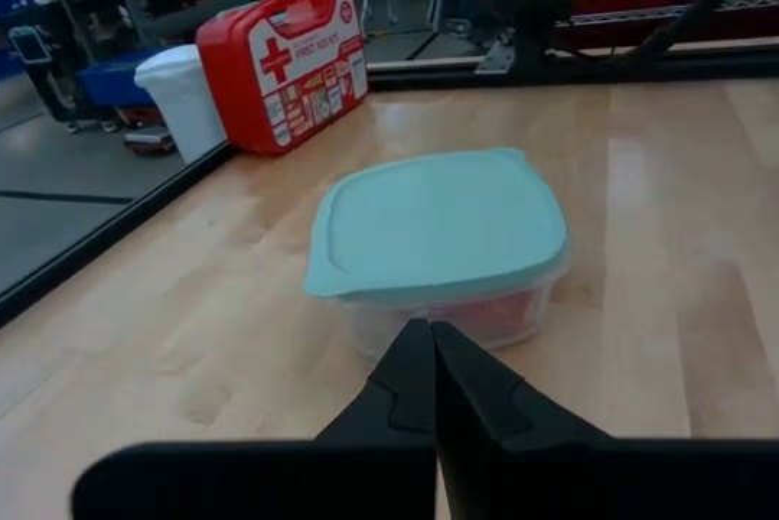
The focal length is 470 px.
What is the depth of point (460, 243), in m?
0.276
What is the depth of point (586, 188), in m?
0.443
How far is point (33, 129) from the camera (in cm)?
387.2
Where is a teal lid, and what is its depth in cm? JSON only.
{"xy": [437, 224], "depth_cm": 29.5}
